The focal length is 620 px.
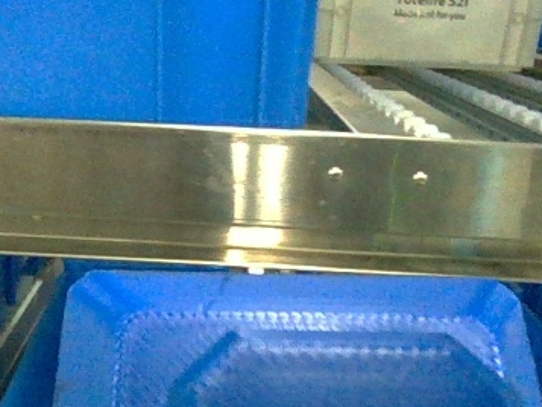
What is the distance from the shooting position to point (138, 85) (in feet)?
1.298

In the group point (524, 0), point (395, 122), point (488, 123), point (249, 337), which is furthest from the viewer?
point (524, 0)

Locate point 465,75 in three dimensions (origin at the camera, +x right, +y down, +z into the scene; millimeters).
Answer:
(338, -224, 1131)

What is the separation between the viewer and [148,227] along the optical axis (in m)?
0.413

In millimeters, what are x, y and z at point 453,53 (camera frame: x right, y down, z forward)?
(304, -251, 1084)

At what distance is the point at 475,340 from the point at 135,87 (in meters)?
0.353

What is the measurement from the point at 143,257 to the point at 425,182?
0.639ft

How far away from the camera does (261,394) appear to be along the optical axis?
68 mm

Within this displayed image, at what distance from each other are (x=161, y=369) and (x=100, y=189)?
343 mm

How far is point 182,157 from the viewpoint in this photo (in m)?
0.395

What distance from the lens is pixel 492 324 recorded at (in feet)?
0.246

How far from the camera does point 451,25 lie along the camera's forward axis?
3.503 feet

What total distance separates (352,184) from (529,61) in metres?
0.807

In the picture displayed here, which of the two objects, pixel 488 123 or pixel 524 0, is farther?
pixel 524 0

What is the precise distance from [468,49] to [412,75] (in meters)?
0.110

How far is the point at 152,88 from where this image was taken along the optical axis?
397 mm

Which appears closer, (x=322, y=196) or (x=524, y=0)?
(x=322, y=196)

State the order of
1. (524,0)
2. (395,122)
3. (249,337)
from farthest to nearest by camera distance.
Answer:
(524,0) > (395,122) > (249,337)

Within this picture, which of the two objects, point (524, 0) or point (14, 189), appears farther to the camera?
point (524, 0)

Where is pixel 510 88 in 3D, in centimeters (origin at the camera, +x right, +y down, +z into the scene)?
(38.2, -18.3, 103.9)

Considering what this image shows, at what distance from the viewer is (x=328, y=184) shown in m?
0.414

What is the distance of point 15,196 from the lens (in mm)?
396

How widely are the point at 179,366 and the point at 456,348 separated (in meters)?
0.032
